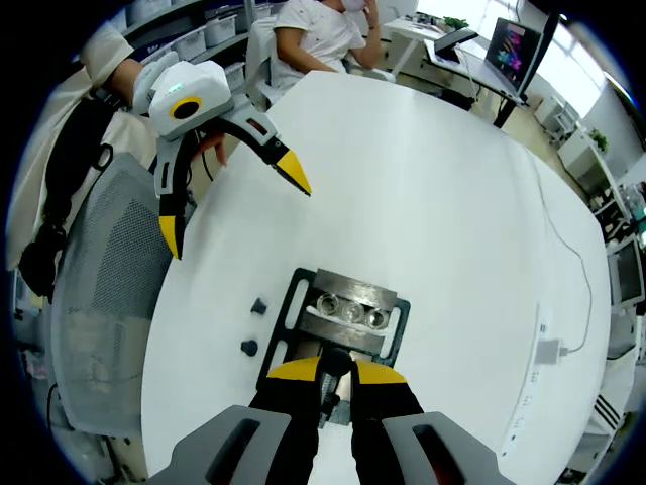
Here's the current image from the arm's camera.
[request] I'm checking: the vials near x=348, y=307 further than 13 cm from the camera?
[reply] yes
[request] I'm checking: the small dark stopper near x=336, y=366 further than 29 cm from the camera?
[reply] no
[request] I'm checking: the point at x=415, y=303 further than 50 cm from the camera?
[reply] no
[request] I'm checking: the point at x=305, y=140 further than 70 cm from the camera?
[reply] no
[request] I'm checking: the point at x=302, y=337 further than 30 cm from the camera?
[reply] no
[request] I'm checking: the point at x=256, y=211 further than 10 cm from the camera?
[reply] yes
